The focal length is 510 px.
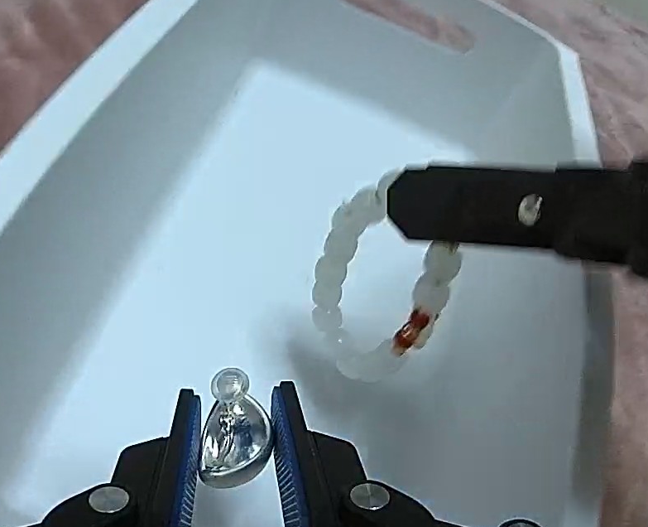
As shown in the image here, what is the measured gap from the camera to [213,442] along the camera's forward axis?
11.7 centimetres

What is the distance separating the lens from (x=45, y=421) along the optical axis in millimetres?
164

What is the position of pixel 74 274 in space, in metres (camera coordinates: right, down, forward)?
(-0.084, 0.004, 0.158)

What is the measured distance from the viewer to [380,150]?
0.290 meters

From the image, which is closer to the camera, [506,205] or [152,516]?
[152,516]

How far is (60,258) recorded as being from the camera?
0.139 metres

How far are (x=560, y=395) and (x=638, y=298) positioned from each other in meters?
0.193

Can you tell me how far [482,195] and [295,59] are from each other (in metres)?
0.216

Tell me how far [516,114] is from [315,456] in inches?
9.21

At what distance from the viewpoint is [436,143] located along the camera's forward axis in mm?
305

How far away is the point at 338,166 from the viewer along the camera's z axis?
0.273 metres

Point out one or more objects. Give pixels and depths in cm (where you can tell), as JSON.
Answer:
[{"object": "white tray", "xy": [25, 168], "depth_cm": 10.8}, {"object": "clear stone", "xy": [236, 446]}]

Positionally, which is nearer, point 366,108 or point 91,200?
point 91,200

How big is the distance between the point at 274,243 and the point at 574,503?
17.1cm

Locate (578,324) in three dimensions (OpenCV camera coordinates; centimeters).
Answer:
(8.1, 1.8, 14.6)

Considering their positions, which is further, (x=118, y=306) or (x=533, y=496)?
(x=118, y=306)

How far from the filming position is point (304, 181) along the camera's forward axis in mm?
261

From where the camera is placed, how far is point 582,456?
120 mm
